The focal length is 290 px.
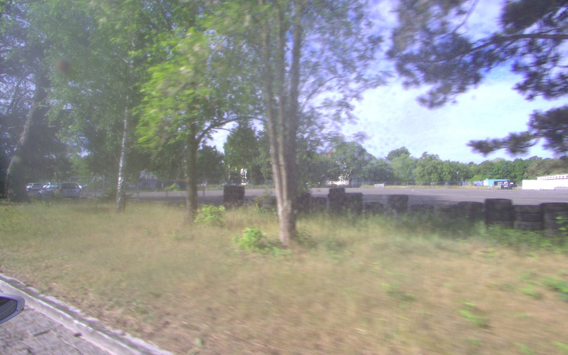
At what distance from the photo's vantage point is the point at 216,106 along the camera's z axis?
420 centimetres

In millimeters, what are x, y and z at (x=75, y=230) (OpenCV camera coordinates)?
(-5464, 1326, 7725)

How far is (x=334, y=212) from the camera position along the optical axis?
9.30m

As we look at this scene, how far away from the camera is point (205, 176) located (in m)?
17.1

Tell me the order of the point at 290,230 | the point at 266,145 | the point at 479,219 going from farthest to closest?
the point at 266,145 → the point at 479,219 → the point at 290,230

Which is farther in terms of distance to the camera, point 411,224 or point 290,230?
point 411,224

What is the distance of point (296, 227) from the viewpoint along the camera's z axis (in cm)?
554

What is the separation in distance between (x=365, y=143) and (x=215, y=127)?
4.74 m

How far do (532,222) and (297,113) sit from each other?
22.3 feet

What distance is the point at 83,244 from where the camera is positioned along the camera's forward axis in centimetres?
594

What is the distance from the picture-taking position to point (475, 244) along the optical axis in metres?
5.99

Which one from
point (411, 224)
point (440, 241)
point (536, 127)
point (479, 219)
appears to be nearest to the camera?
point (440, 241)

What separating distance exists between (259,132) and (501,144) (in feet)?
21.1

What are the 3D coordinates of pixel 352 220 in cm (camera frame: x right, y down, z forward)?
(197, 120, 846)

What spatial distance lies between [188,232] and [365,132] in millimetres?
4262

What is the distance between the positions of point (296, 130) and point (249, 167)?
368 centimetres

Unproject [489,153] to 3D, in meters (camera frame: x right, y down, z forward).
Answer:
(4.75, -0.54, 6.79)

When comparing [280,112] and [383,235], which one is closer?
[280,112]

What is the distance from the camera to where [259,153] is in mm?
9707

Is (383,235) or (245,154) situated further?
(245,154)

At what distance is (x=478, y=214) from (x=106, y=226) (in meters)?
10.3

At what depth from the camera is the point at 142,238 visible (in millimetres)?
6198

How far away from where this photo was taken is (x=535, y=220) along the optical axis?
7437mm
